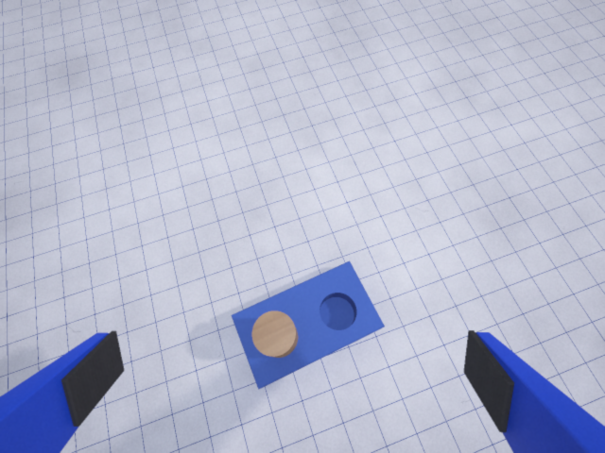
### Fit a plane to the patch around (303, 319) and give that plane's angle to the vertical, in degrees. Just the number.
90

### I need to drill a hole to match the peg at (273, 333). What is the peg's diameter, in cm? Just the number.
1.7

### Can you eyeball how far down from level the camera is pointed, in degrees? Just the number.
68

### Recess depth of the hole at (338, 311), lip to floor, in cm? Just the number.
1.1

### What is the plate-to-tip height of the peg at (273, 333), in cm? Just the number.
2.2

